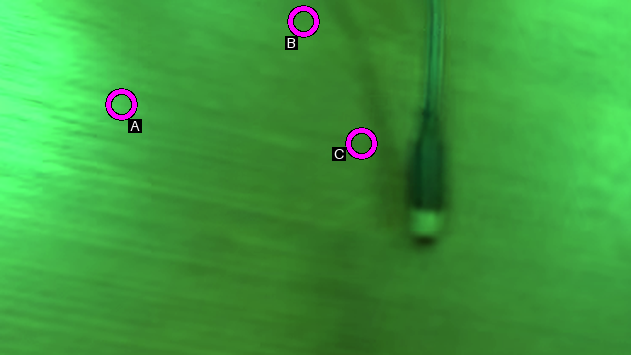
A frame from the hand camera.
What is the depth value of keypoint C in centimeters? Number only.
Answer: 14.9
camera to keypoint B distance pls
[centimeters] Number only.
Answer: 16.7
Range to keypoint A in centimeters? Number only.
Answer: 14.4
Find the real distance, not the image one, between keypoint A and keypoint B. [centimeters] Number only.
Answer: 5.8
